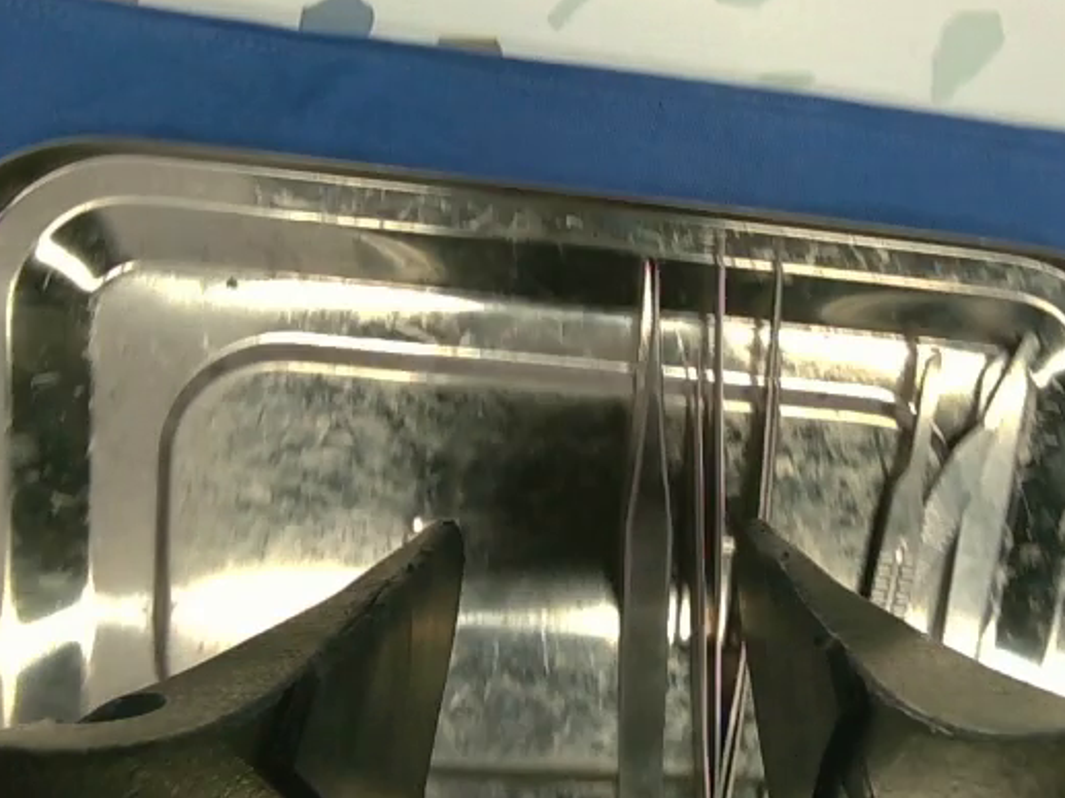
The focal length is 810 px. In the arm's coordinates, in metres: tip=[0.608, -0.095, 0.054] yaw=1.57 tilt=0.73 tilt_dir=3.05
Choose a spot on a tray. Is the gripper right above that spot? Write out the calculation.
Tray: pixel (283, 396)
Where the gripper would land: (596, 502)
Error right in the picture ≈ -0.064 m
Error up in the picture ≈ 0.023 m
Picture right, in the arm's axes = (cos(yaw), sin(yaw)) = (cos(1.57), sin(1.57)) = (0.001, 1.000)
Picture up, in the arm's axes = (-sin(yaw), cos(yaw)) = (-1.000, 0.001)
Move = error right · picture right + error up · picture up = -0.064 · (0.001, 1.000) + 0.023 · (-1.000, 0.001) = (-0.023, -0.064) m
Goal = tip + move = (0.608, -0.095) + (-0.023, -0.064) = (0.585, -0.159) m
Distance to move = √((-0.023)² + (-0.064)²) = 0.068 m
Lined up (within 0.02 m)? 0.068 ≥ 0.02, so no
